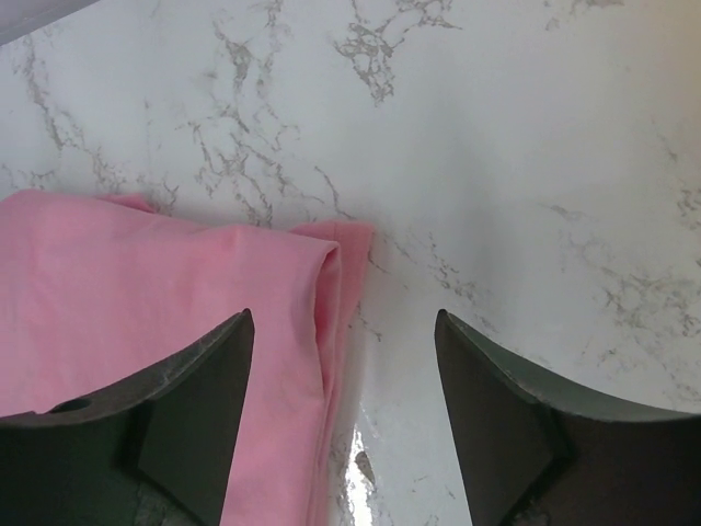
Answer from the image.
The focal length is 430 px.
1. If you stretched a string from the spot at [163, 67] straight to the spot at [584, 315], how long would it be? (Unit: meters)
0.282
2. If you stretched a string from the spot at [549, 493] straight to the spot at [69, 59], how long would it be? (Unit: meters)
0.376
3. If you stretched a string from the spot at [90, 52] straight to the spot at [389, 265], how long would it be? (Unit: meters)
0.264
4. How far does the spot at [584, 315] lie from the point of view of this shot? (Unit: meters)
0.185
